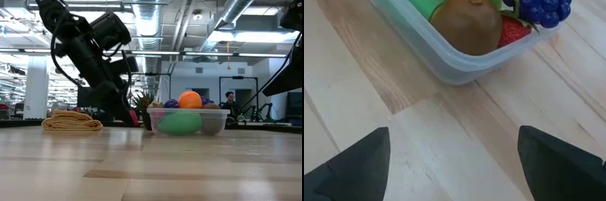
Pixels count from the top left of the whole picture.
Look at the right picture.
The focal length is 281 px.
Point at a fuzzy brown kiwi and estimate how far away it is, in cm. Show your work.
Pixel: (465, 23)
Edges: (450, 44), (490, 4)
Size in pixels = sqrt((490 - 450)**2 + (44 - 4)**2) = 57 px
Real size ~ 3.8 cm
Depth = focal length * real size / size in pixels = 281 * 3.8 / 57 = 18.7 cm
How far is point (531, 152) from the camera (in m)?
0.09
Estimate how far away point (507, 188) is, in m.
0.19
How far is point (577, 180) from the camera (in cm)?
7.0
